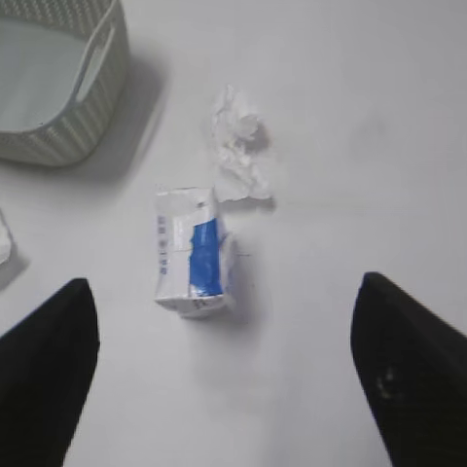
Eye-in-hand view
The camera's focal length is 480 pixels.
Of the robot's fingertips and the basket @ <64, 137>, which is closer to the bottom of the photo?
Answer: the robot's fingertips
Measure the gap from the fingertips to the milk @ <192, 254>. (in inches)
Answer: 5.1 inches
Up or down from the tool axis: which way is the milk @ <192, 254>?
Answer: down
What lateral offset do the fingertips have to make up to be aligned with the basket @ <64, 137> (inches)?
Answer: left: 4.1 inches
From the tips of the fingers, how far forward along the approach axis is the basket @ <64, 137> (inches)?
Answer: 8.5 inches
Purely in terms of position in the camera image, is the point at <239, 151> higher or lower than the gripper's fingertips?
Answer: higher
